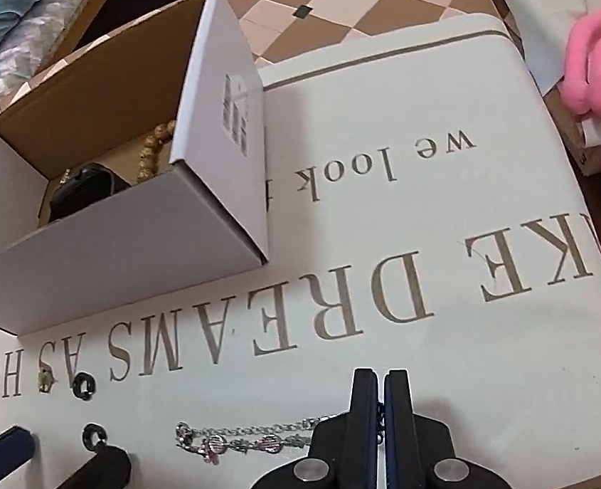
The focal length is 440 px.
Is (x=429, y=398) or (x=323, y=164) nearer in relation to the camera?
(x=429, y=398)

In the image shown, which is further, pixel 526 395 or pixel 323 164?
pixel 323 164

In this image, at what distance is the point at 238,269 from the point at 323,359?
0.180 feet

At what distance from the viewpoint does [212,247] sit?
17.2cm

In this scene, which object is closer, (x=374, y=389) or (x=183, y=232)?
(x=374, y=389)

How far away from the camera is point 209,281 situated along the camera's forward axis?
19.5 centimetres

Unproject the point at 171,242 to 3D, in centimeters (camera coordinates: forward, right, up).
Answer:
(16.5, -5.0, 0.1)

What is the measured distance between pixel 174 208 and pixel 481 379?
0.12 metres

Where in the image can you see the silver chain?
[248, 438]

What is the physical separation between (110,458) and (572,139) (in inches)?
25.72

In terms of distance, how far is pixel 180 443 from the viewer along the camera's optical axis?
6.49 inches

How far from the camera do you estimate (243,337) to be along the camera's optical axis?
6.98 inches

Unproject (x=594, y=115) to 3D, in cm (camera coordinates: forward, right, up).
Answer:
(43.5, 35.4, 16.8)

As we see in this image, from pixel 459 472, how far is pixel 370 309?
3.74 inches

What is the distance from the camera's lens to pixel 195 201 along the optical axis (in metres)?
0.14

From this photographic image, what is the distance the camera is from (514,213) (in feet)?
0.53

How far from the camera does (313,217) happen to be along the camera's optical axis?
0.633 feet

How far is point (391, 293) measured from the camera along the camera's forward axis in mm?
164
